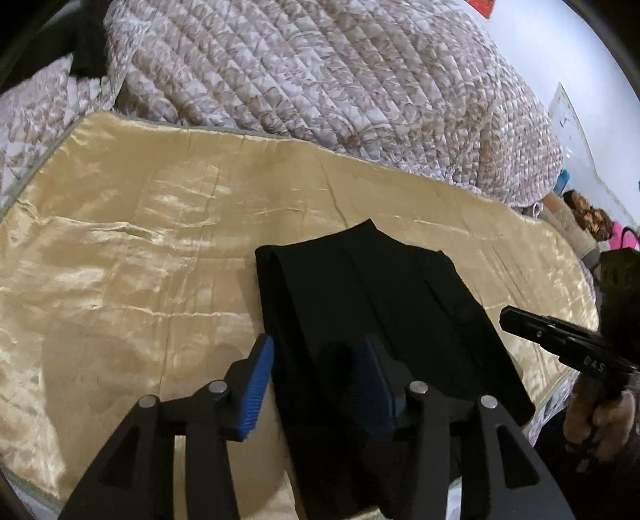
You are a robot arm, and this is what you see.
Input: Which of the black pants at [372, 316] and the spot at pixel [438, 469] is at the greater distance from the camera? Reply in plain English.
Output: Of the black pants at [372, 316] and the spot at pixel [438, 469], the one sitting further away is the black pants at [372, 316].
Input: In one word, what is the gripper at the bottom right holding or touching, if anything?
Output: Garment
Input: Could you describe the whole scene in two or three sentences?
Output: A shiny gold cloth is spread out with a folded black garment on top of it, and a quilted cover in pale, pinkish-grey tones is bunched up behind. Black gripper jaws, some with blue pads, come in from the bottom edge. On the right, a hand holds a black device, with some colourful items and a white surface beyond it.
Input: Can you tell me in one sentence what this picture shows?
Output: A folded black garment lies on a shiny gold cloth, with black gripper jaws reaching in from the bottom and a quilted patterned cover behind.
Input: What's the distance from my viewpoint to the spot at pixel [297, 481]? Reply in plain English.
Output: The camera is separated from the spot at pixel [297, 481] by 9.6 cm.
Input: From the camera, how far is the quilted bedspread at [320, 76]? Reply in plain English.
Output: The quilted bedspread at [320, 76] sits 31.5 cm from the camera.
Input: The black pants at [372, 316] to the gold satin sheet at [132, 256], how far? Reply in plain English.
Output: Between the black pants at [372, 316] and the gold satin sheet at [132, 256], the distance is 18.2 cm.
